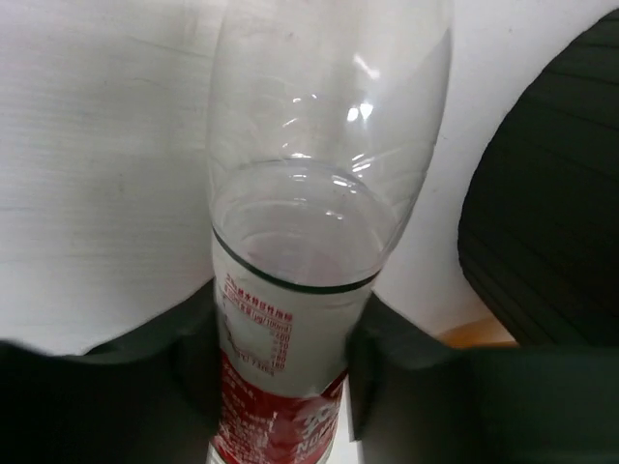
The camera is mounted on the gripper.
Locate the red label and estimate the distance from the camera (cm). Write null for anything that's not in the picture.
(300, 290), 8cm
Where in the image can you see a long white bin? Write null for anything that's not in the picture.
null
